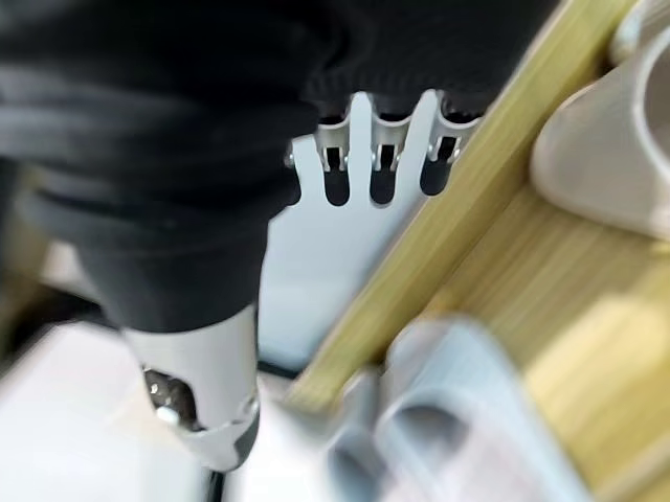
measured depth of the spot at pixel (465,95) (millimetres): 84
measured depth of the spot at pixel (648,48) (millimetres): 171
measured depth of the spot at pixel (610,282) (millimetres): 218
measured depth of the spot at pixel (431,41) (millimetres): 59
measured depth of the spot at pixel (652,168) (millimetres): 177
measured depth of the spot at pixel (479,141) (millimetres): 261
